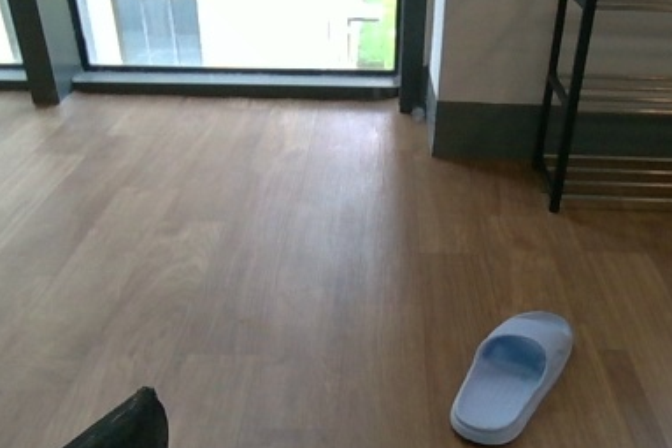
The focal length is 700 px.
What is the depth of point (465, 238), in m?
1.135
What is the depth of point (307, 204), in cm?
122.6
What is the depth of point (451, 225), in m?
1.169
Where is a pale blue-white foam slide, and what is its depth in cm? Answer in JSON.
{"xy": [520, 361], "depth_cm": 84.0}
